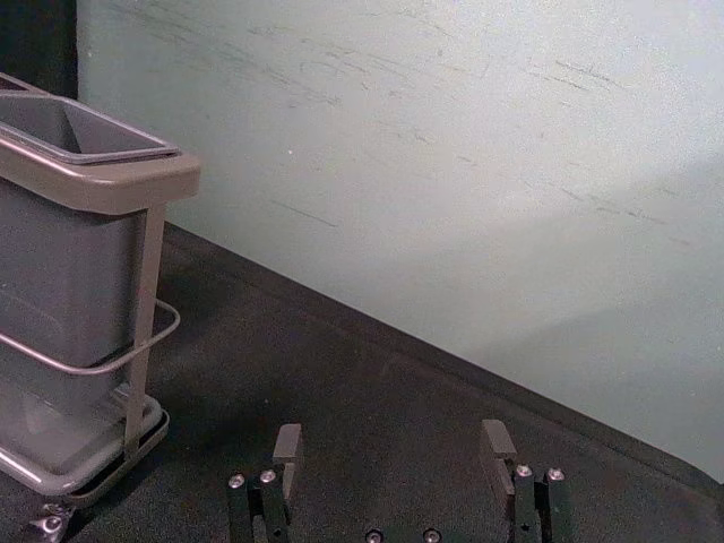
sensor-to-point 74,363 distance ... 18.1 cm
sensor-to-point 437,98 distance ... 61.8 cm
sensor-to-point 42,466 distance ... 20.4 cm
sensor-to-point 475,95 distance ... 59.9 cm
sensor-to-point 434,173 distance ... 65.6 cm
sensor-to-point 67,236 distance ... 15.4 cm
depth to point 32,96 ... 17.8 cm
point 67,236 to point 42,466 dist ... 12.2 cm
